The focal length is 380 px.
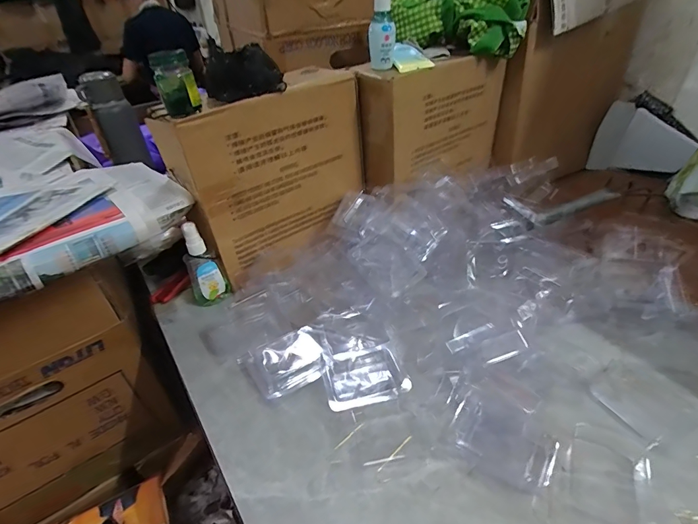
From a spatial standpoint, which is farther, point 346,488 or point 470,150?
point 470,150

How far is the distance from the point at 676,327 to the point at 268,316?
542mm

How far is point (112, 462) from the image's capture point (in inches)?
28.00

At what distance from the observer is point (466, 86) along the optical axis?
25.37 inches

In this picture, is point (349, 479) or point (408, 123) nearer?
point (349, 479)

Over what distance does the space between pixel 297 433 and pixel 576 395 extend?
1.016ft

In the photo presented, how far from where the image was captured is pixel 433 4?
620 mm

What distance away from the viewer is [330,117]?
58.1 cm

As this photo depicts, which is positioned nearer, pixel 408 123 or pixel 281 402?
pixel 281 402

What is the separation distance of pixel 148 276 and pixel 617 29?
1.023 m

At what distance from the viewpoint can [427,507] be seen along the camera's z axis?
34.6 cm

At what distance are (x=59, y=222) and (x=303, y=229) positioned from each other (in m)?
0.329

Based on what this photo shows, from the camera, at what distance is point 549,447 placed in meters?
0.381

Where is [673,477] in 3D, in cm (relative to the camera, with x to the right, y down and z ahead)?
(29.9, 19.8, 35.2)

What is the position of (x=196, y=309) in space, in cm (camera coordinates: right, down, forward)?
(-23.3, 7.2, 58.5)

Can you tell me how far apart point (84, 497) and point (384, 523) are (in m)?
0.670

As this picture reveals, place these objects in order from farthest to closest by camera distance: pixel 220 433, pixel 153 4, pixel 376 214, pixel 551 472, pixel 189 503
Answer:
1. pixel 153 4
2. pixel 189 503
3. pixel 376 214
4. pixel 220 433
5. pixel 551 472

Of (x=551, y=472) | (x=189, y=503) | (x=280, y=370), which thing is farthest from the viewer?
(x=189, y=503)

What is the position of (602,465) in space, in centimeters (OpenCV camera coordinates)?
(24.2, 19.5, 36.5)

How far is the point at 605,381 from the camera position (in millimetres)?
435

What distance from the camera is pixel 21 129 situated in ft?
3.350

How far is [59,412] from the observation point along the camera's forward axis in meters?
0.601

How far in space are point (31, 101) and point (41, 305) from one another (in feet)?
2.937
